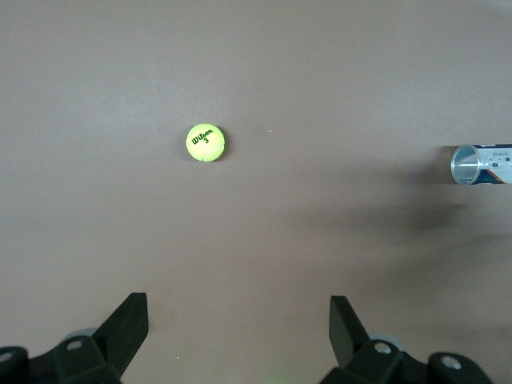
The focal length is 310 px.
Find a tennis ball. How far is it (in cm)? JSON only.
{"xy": [205, 139], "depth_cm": 54.0}
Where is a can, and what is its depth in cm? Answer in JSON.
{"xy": [477, 164], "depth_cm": 54.6}
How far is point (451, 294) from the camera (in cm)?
66.0
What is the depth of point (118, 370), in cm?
12.0
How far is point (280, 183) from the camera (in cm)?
61.6
